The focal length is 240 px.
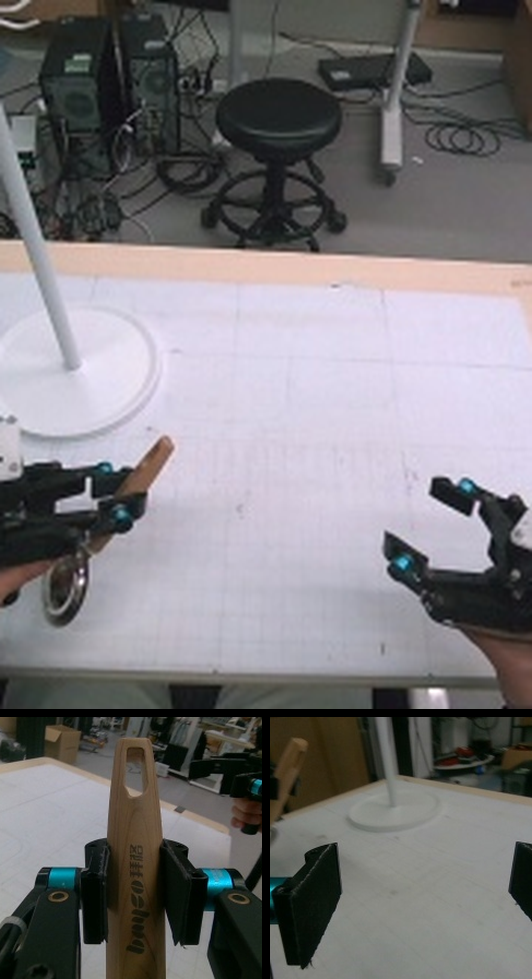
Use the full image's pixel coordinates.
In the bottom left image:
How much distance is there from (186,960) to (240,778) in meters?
0.200

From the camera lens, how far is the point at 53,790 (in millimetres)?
494

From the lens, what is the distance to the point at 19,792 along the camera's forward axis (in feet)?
1.466

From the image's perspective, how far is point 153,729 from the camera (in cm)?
382.2

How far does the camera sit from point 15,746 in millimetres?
2234

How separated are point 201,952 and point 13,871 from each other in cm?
23.3

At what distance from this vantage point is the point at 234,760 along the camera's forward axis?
1.059 feet

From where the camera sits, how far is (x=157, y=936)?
0.084 m

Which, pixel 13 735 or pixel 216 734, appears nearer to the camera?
pixel 13 735

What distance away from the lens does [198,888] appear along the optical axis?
7.0 centimetres

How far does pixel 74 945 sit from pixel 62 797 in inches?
18.46

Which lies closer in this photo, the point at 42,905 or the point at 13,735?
the point at 42,905

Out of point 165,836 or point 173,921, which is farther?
point 165,836

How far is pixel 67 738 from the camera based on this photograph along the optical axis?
246.2 centimetres

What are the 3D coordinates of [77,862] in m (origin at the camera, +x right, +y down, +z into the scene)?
(-0.075, 0.020, 0.323)

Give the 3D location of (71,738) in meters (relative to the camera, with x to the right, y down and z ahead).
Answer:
(-0.652, -1.198, 2.530)

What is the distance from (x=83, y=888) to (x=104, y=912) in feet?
0.033
